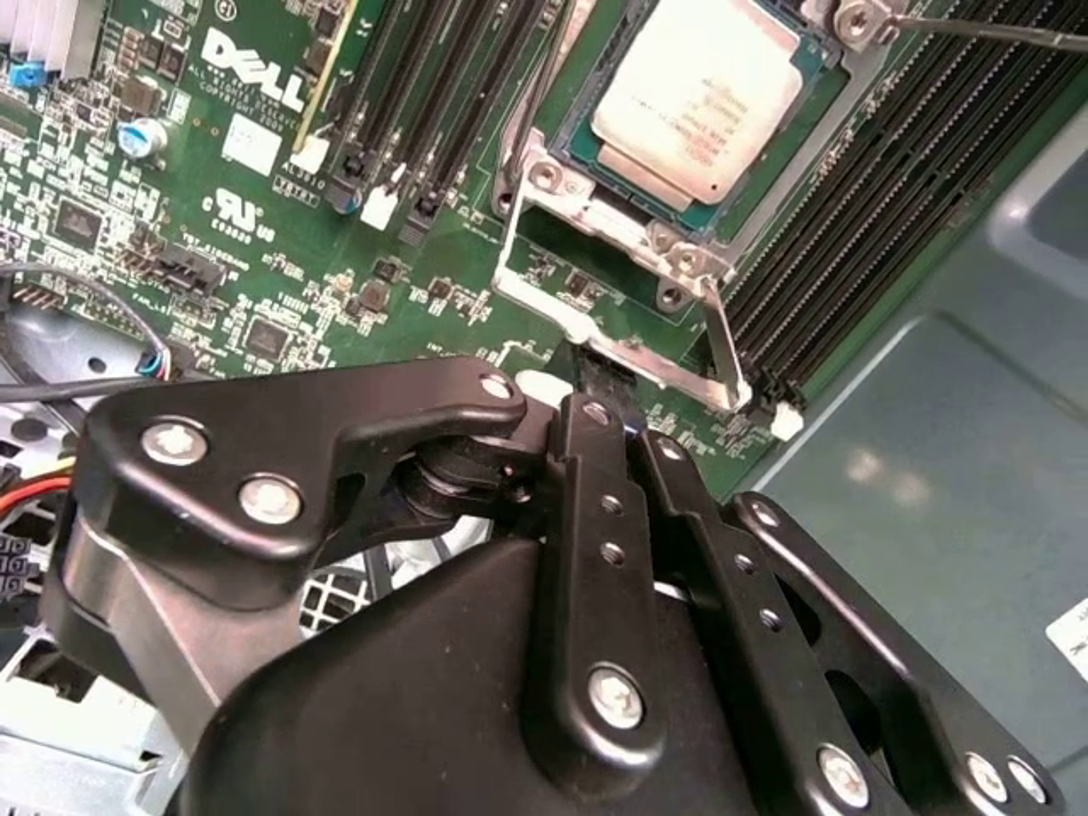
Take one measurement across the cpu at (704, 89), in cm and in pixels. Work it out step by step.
True size ≈ 4.2 cm
Endpoints: (632, 46), (773, 131)
Size in the image = √((773 - 632)² + (131 - 46)²) = 165 px
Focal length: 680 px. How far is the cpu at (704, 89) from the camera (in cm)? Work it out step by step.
Distance from the camera = focal length × true size / size in the image = 680 × 4.2 / 165 = 17.3 cm
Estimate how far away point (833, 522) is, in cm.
19.5
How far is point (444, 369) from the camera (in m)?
0.116
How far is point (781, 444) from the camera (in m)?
0.228
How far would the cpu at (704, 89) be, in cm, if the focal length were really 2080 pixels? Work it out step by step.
Distance from the camera = focal length × true size / size in the image = 2080 × 4.2 / 165 = 52.9 cm
